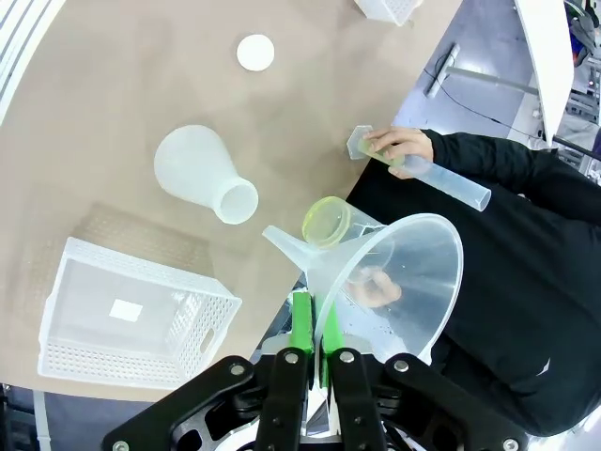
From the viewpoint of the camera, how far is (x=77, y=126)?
0.341 m

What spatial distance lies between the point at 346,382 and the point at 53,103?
0.426 m

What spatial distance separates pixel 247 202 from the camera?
34.3 cm

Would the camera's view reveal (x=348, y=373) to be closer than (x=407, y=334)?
Yes

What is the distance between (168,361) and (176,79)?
0.487 meters

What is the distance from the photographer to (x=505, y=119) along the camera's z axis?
277.7 centimetres

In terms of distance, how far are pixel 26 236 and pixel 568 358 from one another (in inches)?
32.22

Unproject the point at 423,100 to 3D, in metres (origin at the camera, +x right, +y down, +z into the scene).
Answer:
(0.783, -0.838, 1.976)

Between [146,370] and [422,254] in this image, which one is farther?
[146,370]

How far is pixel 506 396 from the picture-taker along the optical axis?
485 mm

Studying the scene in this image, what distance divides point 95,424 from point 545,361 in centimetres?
207.7

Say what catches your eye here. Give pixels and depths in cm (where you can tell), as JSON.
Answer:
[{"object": "funnel", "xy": [394, 272], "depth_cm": 18.2}, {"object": "beaker", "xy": [329, 221]}]

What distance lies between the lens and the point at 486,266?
51.7 cm

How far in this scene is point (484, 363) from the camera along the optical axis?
0.526m

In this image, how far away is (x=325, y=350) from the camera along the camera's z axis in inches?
4.39

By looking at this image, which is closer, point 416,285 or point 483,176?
point 416,285

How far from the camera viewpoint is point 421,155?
52.4cm

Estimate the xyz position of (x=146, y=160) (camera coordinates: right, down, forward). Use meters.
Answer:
(-0.207, -0.095, 0.416)
